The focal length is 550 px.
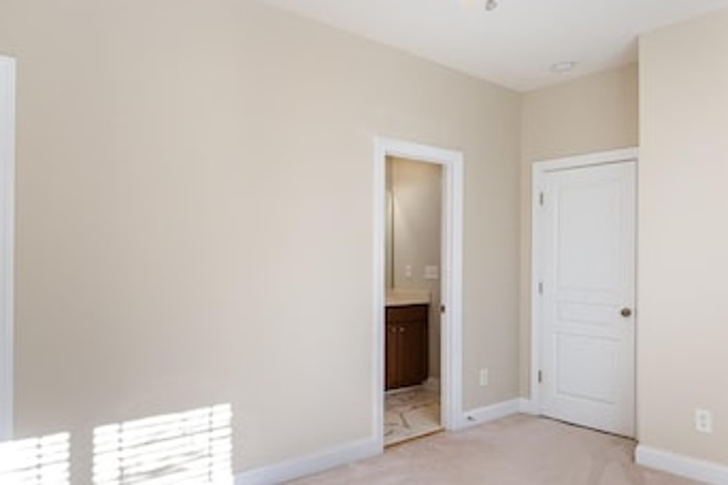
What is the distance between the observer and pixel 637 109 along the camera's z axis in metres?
4.04

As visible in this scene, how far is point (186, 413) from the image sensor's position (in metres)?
2.83

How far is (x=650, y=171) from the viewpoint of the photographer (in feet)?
11.6

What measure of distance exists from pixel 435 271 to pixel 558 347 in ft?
4.99

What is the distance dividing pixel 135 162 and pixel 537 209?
3.23 metres

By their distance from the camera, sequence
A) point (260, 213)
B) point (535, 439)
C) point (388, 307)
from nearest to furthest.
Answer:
point (260, 213), point (535, 439), point (388, 307)

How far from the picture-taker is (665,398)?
3419 millimetres

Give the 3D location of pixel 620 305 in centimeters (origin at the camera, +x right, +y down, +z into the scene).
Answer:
(191, 47, 409)

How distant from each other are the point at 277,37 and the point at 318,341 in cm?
181

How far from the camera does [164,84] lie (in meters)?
2.80

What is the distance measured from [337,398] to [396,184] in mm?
3150

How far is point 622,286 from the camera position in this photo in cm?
408

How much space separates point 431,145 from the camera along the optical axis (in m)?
4.07

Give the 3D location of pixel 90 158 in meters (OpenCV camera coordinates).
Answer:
(-1.25, -0.38, 2.56)

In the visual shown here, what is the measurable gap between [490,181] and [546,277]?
0.92m

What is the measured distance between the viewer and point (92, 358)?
8.34ft

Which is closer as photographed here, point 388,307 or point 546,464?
point 546,464

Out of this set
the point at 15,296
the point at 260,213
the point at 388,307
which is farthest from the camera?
the point at 388,307

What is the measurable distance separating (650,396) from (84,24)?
3788mm

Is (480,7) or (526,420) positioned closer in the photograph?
(480,7)

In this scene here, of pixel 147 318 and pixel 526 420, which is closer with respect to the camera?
pixel 147 318

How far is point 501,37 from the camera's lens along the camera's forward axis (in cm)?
362

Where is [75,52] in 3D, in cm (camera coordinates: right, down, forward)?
(-131, -86, 255)
